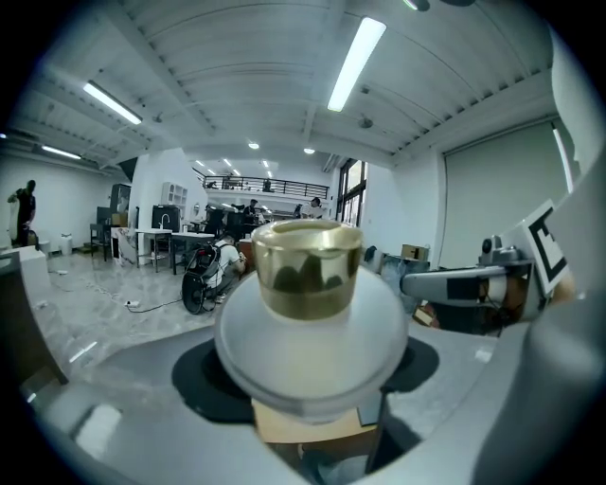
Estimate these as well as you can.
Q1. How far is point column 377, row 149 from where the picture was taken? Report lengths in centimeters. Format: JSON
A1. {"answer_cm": 233}

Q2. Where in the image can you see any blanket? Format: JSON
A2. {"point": null}

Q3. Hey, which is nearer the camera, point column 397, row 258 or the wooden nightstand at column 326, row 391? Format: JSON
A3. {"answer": null}

